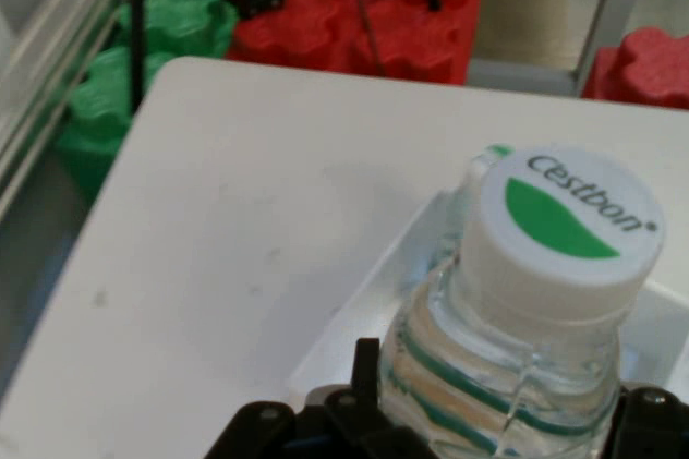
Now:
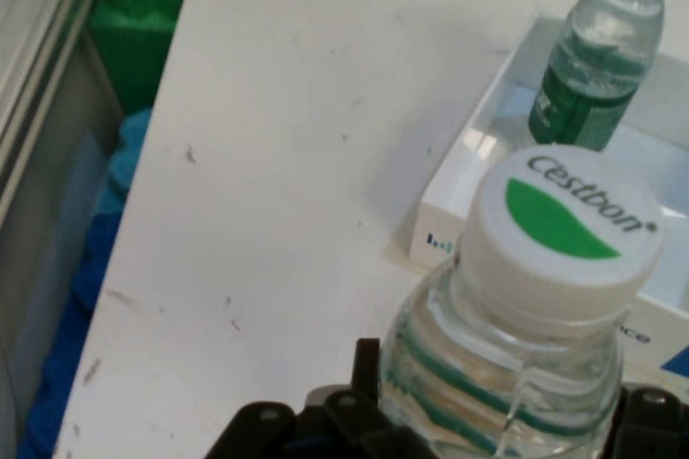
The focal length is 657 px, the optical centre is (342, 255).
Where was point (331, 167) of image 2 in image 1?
[231, 322]
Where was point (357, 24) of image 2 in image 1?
[284, 173]
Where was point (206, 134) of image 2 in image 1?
[115, 280]
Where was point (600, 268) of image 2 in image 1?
moved
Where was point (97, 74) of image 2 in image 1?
[66, 188]
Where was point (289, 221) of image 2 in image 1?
[177, 380]
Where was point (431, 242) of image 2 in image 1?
hidden
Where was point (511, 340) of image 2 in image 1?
moved
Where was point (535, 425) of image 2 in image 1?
moved
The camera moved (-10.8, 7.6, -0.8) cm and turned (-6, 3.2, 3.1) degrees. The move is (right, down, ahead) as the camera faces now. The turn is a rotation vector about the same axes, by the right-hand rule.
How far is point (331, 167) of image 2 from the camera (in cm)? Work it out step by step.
Same point in image 1: (231, 322)
Lens distortion: small
Corrected for the turn = (231, 322) rotated by (6, -3.2, -3.1) degrees = (196, 260)
Shift in x = 196 - 331 = -135 px
Pixels from centre = 196 - 342 = -146 px
Depth = (focal length * move right - pixels from centre * move ahead) / shift = (657 * (-10.8) - (-146) * (-0.8)) / (-135) = (-7095.6 - 116.8) / (-135) = -7212.4 / (-135) = 53.4 cm
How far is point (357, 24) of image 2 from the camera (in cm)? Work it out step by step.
Same point in image 1: (284, 173)
Lens distortion: small
Corrected for the turn = (284, 173) rotated by (6, -3.2, -3.1) degrees = (239, 106)
Shift in x = 239 - 357 = -118 px
Pixels from centre = 239 - 342 = -103 px
Depth = (focal length * move right - pixels from centre * move ahead) / shift = (657 * (-10.8) - (-103) * (-0.8)) / (-118) = (-7095.6 - 82.4) / (-118) = -7178 / (-118) = 60.8 cm
